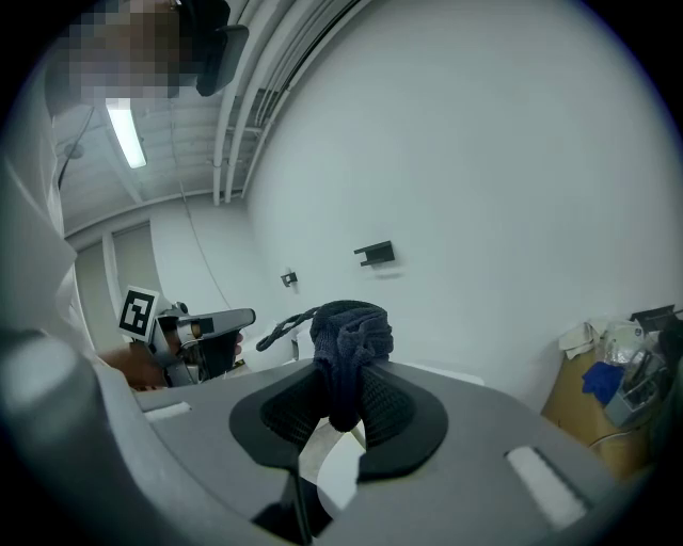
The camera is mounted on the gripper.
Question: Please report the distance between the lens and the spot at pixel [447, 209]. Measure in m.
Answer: Somewhere near 0.521 m.

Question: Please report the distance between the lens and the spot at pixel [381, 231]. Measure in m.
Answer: Somewhere near 0.776 m.

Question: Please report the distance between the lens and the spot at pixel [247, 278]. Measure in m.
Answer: Somewhere near 2.363 m.

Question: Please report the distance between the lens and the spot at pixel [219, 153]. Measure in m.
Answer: Somewhere near 1.192 m.

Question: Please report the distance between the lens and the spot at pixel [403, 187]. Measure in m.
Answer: Somewhere near 0.618 m.

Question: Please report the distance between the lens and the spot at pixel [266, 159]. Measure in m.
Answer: Somewhere near 1.449 m.

